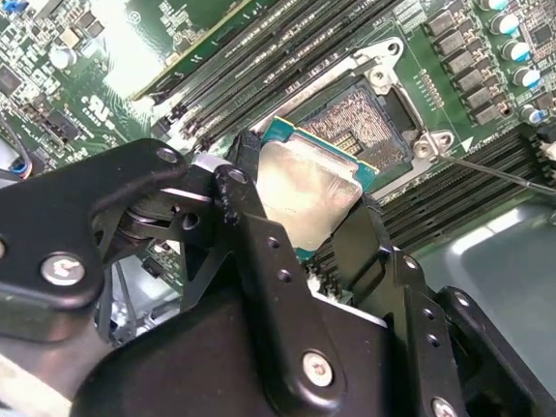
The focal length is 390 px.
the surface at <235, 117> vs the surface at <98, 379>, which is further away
The surface at <235, 117>

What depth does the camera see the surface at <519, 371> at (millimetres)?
92 millimeters

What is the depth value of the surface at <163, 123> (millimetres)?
187 millimeters

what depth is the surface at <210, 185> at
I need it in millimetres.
110 millimeters

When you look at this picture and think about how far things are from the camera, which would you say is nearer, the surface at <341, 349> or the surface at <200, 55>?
The surface at <341, 349>

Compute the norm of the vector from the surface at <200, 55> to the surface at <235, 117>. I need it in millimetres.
38 millimeters

